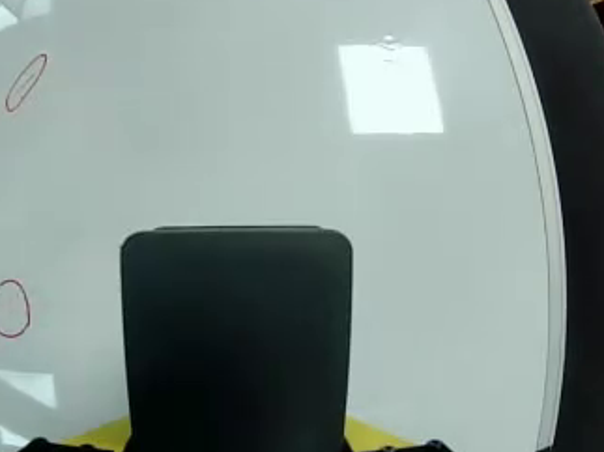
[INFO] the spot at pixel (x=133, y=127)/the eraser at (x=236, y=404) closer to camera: The eraser at (x=236, y=404)
